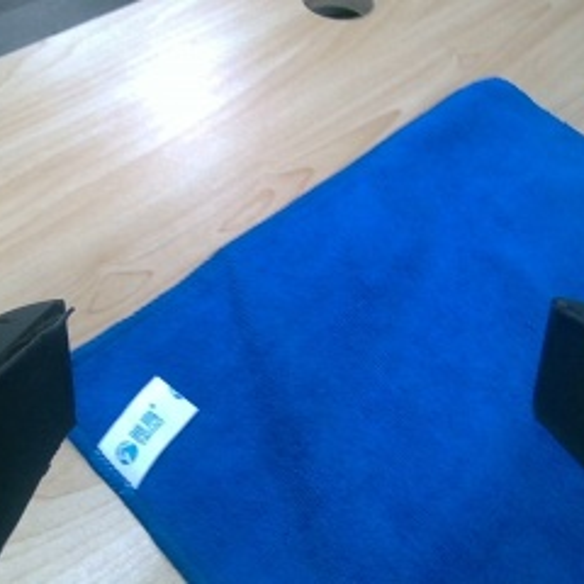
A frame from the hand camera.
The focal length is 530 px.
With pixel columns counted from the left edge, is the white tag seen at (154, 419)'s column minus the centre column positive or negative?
negative
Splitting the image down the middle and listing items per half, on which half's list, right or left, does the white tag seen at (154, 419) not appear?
right
